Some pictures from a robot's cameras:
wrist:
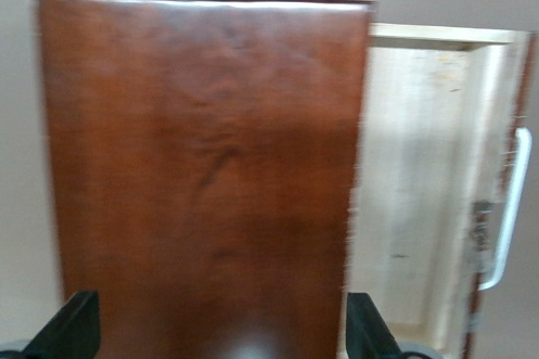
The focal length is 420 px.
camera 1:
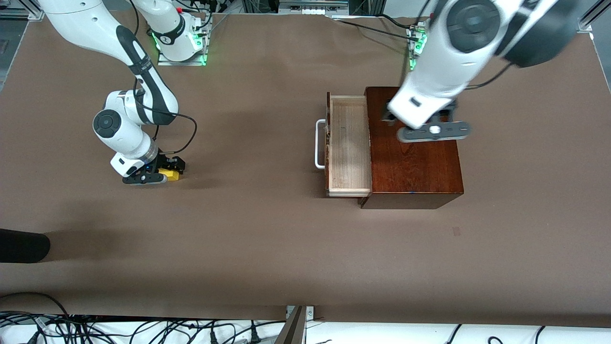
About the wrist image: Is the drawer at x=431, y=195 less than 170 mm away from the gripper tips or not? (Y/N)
N
